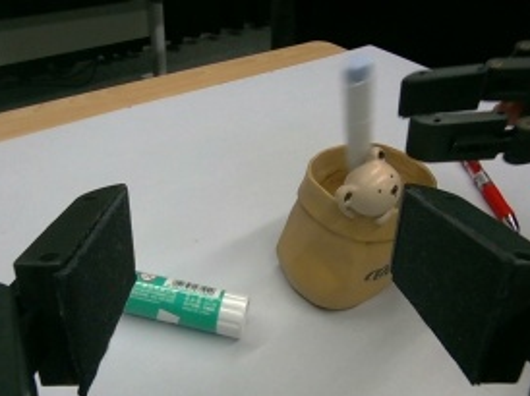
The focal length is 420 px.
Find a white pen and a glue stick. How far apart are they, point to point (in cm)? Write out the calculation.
White pen: at (358, 132), depth ≈ 20.0 cm
Glue stick: at (169, 300), depth ≈ 23.7 cm
Gap across the image ≈ 12.9 cm
Depth gap = 23.7 - 20.0 = 3.7 cm
Straight-line distance = sqrt(gap across the image^2 + depth gap^2) = sqrt(12.9^2 + 3.7^2) = 13.4 cm
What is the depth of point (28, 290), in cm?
7.4
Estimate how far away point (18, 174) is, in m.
0.353
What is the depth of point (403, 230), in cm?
10.5
